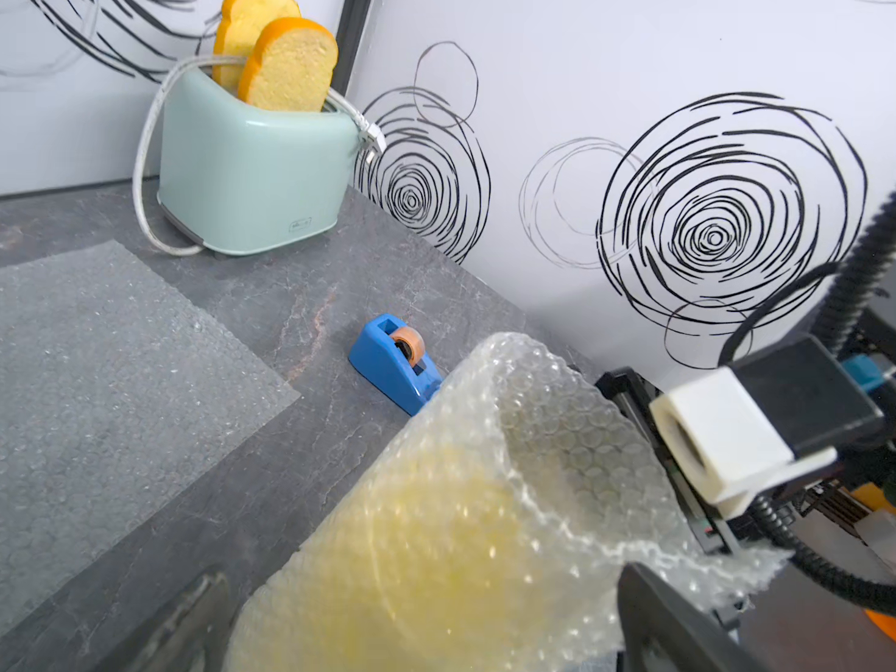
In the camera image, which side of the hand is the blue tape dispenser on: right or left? left
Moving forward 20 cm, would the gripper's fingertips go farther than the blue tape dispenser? No.
